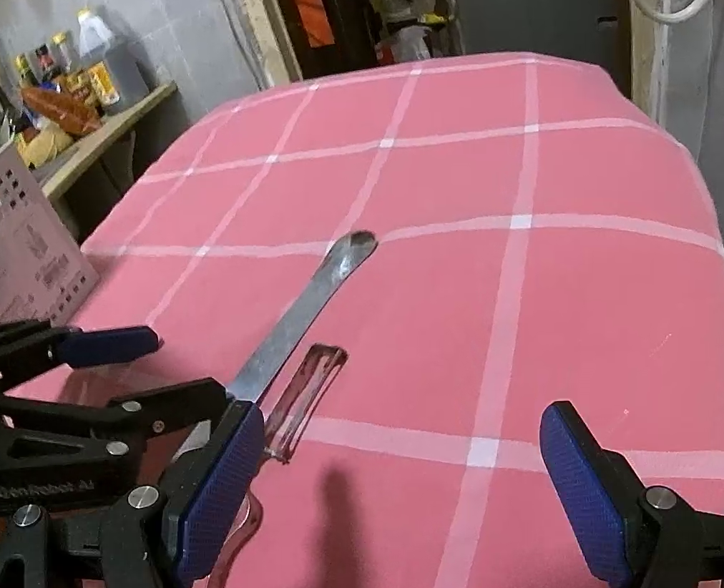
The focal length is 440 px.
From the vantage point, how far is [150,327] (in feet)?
0.79

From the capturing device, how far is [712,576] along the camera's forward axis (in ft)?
0.17

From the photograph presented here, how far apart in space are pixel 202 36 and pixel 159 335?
74.7cm

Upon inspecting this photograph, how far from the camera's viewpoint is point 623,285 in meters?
0.15

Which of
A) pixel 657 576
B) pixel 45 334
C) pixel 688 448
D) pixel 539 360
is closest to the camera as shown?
pixel 657 576

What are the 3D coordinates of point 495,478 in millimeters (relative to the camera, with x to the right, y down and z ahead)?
(41, 58, 125)

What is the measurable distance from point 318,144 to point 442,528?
0.29 m

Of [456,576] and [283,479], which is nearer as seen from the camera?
[456,576]

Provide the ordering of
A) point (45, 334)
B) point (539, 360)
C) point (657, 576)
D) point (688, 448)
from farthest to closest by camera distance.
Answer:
point (45, 334) > point (539, 360) > point (688, 448) > point (657, 576)

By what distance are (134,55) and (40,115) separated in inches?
9.74

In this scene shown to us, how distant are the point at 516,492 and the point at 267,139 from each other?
1.128 feet

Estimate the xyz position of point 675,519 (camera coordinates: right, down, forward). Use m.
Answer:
(0.057, 0.042, 0.058)

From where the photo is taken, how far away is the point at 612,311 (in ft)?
0.48

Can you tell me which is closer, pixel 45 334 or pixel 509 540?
pixel 509 540

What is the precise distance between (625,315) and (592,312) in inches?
0.52

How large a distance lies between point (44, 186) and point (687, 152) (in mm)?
839

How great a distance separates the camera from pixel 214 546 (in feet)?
0.24

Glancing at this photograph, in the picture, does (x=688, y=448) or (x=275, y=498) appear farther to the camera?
(x=275, y=498)

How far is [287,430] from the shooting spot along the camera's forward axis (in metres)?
0.17

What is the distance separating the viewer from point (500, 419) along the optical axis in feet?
0.45

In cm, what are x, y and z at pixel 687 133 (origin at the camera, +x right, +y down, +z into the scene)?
(64.0, -32.3, 65.5)

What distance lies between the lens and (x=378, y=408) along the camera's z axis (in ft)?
0.52

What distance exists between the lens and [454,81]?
326 millimetres
